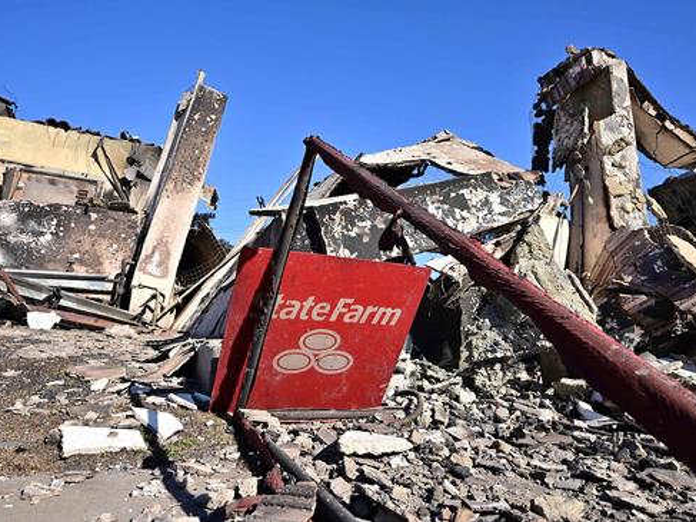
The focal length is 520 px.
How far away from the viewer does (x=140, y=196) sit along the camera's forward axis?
35.4ft

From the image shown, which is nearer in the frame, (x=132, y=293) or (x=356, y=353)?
(x=356, y=353)

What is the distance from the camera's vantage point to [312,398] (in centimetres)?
301

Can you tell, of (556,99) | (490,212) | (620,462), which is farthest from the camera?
(556,99)

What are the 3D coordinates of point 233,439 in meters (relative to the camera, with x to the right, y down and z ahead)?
(-0.56, 0.88, 2.60)

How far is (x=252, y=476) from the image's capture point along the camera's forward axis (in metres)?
2.11

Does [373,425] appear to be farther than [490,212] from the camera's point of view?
No

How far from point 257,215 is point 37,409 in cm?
289

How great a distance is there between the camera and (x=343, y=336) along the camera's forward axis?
9.71 feet

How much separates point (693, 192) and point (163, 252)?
7.27 m

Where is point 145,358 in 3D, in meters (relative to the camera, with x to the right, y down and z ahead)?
(-1.81, 0.87, 4.74)

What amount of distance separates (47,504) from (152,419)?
3.01 ft

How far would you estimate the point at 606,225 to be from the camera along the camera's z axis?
19.5ft

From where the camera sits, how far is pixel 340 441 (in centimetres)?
231

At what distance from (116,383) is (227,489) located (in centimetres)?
194

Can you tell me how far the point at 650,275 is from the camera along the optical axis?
4.94m

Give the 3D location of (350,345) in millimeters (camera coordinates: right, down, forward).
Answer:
(18, 484, 2998)

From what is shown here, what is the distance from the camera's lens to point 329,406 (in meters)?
3.07

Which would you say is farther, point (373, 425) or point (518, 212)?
point (518, 212)

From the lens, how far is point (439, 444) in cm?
259

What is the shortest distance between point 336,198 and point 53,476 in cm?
354

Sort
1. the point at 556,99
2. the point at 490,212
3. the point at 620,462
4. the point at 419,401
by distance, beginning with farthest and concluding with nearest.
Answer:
the point at 556,99
the point at 490,212
the point at 419,401
the point at 620,462

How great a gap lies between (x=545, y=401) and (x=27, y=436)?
311cm
